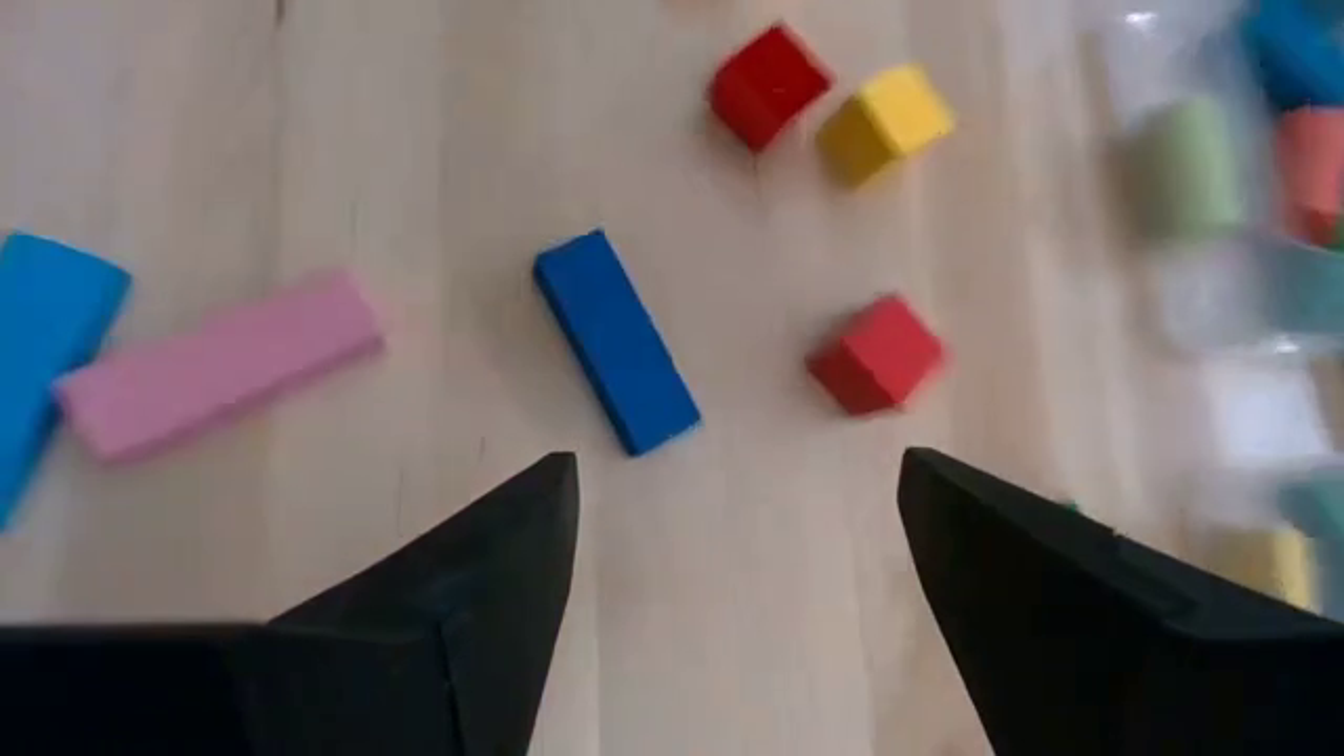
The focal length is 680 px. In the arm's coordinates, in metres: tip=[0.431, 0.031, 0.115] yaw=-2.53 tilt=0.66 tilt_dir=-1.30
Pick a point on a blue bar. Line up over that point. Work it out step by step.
Blue bar: pixel (612, 343)
Spot straight below the gripper: (607, 525)
Gap right in the image ≈ -0.003 m
Gap up in the image ≈ 0.056 m
Image right, in the arm's axes = (cos(yaw), sin(yaw)) = (cos(-2.53), sin(-2.53)) = (-0.819, -0.574)
Image up, in the arm's axes = (-sin(yaw), cos(yaw)) = (0.574, -0.819)
Move = gap right * image right + gap up * image up = -0.003 * (-0.819, -0.574) + 0.056 * (0.574, -0.819) = (0.035, -0.044) m
Target = tip + move = (0.431, 0.031) + (0.035, -0.044) = (0.466, -0.013) m
Length of the move = sqrt(0.035^2 + (-0.044)^2) = 0.056 m
Lined up before moving (within 0.02 m)? 0.056 >= 0.02, so no
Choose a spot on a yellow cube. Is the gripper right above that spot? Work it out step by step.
Yellow cube: pixel (887, 120)
Spot straight below the gripper: (607, 525)
Gap right in the image ≈ 0.092 m
Gap up in the image ≈ 0.142 m
Image right, in the arm's axes = (cos(yaw), sin(yaw)) = (cos(-2.53), sin(-2.53)) = (-0.819, -0.574)
Image up, in the arm's axes = (-sin(yaw), cos(yaw)) = (0.574, -0.819)
Move = gap right * image right + gap up * image up = 0.092 * (-0.819, -0.574) + 0.142 * (0.574, -0.819) = (0.006, -0.169) m
Target = tip + move = (0.431, 0.031) + (0.006, -0.169) = (0.437, -0.138) m
Length of the move = sqrt(0.006^2 + (-0.169)^2) = 0.169 m
Lined up (within 0.02 m)? 0.169 >= 0.02, so no
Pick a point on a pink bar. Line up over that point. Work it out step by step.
Pink bar: pixel (221, 362)
Spot straight below the gripper: (607, 525)
Gap right in the image ≈ -0.111 m
Gap up in the image ≈ 0.041 m
Image right, in the arm's axes = (cos(yaw), sin(yaw)) = (cos(-2.53), sin(-2.53)) = (-0.819, -0.574)
Image up, in the arm's axes = (-sin(yaw), cos(yaw)) = (0.574, -0.819)
Move = gap right * image right + gap up * image up = -0.111 * (-0.819, -0.574) + 0.041 * (0.574, -0.819) = (0.114, 0.030) m
Target = tip + move = (0.431, 0.031) + (0.114, 0.030) = (0.545, 0.061) m
Length of the move = sqrt(0.114^2 + 0.030^2) = 0.118 m
Lined up before moving (within 0.02 m)? 0.118 >= 0.02, so no
